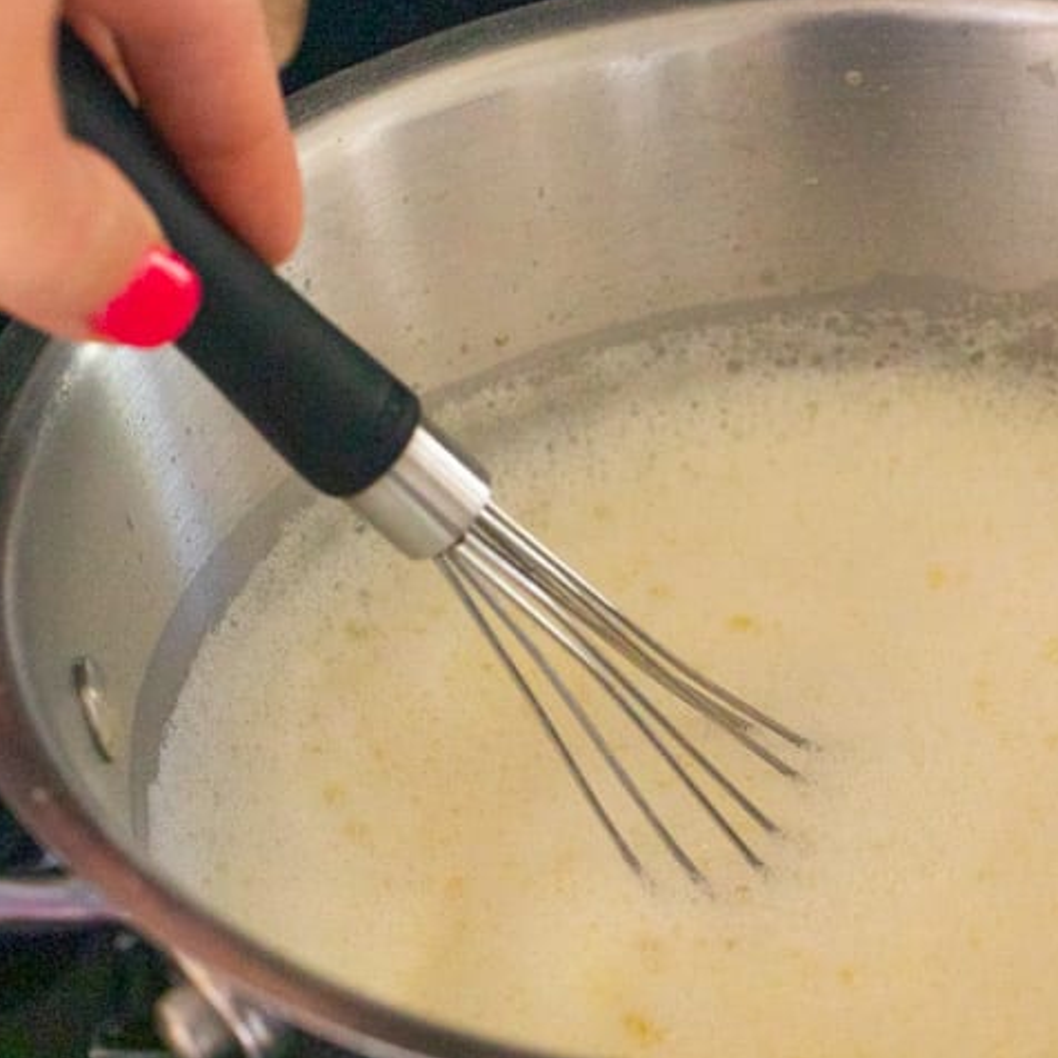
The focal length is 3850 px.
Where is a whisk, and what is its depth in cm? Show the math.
Position in the image: (452, 527)
Opposite edges: (58, 56), (756, 863)
Size in pixels = √((756 − 58)² + (863 − 56)²) = 1067 px
Real size ≈ 15.2 cm
Distance = focal length × real size / size in pixels = 3850 × 15.2 / 1067 = 54.8 cm
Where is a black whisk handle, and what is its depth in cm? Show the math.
Position in the image: (250, 312)
Opposite edges: (56, 56), (372, 476)
Size in pixels = √((372 − 56)² + (476 − 56)²) = 526 px
Real size ≈ 7.1 cm
Distance = focal length × real size / size in pixels = 3850 × 7.1 / 526 = 52.0 cm
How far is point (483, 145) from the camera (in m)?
0.622
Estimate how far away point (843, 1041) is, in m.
0.563
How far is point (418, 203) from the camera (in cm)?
62.2
